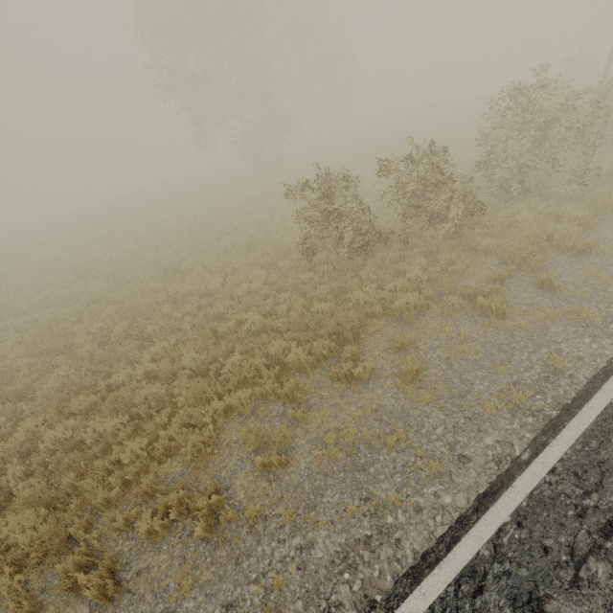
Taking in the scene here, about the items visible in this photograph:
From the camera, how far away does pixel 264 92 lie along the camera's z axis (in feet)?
79.2

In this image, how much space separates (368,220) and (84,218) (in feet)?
103

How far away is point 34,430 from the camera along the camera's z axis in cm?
664

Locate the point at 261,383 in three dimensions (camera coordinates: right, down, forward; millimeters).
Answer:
(-914, 1583, 6293)

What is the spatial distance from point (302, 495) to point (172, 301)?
8.28m

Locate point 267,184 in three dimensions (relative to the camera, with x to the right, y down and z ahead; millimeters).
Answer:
(-2743, -8635, 21672)

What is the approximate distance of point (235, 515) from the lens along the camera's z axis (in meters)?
4.28

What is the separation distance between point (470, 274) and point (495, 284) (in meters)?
0.87

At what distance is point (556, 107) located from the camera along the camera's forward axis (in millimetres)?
8812

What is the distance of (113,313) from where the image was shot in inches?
404

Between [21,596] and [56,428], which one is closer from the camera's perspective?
[21,596]

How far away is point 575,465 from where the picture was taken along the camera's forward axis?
3.71 m

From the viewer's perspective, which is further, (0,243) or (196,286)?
(0,243)

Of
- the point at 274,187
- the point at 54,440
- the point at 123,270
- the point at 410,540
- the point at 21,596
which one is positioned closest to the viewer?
the point at 410,540

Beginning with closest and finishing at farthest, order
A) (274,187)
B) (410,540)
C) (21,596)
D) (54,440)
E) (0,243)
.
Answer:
(410,540), (21,596), (54,440), (274,187), (0,243)

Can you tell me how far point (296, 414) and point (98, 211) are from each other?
33.6 metres

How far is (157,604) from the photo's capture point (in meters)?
3.74

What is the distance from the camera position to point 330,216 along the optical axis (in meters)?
8.47

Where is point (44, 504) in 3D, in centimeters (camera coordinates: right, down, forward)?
(-452, 341, 529)

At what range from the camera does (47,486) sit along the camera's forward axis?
5.27 meters

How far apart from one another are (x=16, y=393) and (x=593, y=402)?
40.6 ft

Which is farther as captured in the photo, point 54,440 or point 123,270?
point 123,270
